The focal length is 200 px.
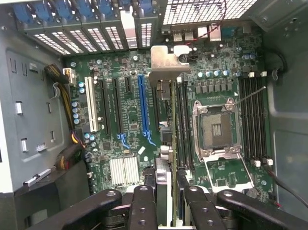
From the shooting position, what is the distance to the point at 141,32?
0.809 feet

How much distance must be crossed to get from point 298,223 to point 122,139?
251mm

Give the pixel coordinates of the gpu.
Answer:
(168, 64)

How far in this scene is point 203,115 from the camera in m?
0.320

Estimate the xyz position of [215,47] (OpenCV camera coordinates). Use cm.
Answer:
(10.1, -11.1, 31.9)

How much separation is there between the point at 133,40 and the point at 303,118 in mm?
253

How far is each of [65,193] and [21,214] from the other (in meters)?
0.051

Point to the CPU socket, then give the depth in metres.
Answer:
[216,126], 0.322 metres

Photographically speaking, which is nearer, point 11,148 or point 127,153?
point 11,148

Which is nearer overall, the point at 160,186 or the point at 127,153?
the point at 160,186

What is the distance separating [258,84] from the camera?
31.9cm

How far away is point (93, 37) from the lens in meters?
0.245

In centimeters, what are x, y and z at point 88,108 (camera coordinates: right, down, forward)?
(-10.1, -1.1, 30.2)

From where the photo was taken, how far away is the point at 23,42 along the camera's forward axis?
0.701 ft

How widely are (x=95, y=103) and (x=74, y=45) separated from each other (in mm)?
93

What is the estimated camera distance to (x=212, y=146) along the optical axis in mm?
321

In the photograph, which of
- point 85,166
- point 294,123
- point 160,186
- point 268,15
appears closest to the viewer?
point 160,186

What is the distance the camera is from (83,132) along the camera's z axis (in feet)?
1.025

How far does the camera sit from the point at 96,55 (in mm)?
313
